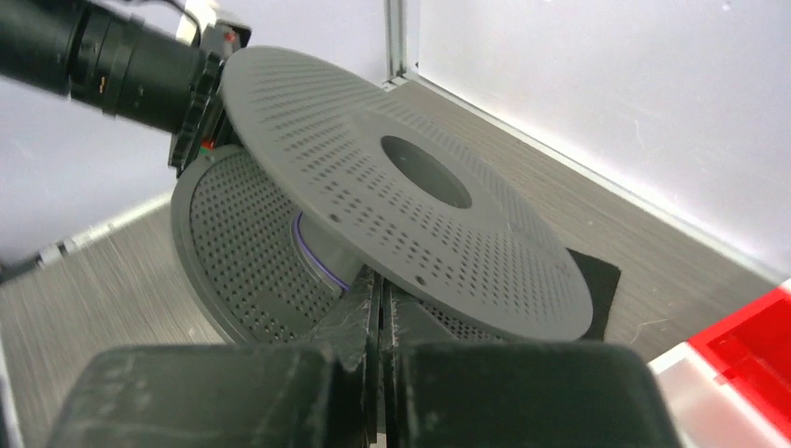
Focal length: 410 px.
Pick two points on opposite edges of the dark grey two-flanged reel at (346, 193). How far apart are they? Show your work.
Real size ≈ 17.9 cm
Edges: (174, 194), (518, 193)
Size in the image = sqrt((518 - 174)^2 + (194 - 193)^2) = 344 px
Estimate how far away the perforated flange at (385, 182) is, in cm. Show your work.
Real size ≈ 16.7 cm
Edges: (225, 70), (588, 324)
Size in the image = sqrt((588 - 225)^2 + (324 - 70)^2) = 443 px
Distance from the camera = focal length * real size / size in the image = 410 * 16.7 / 443 = 15.5 cm
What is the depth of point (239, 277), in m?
0.162
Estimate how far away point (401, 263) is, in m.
0.115
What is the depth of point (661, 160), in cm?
51.7
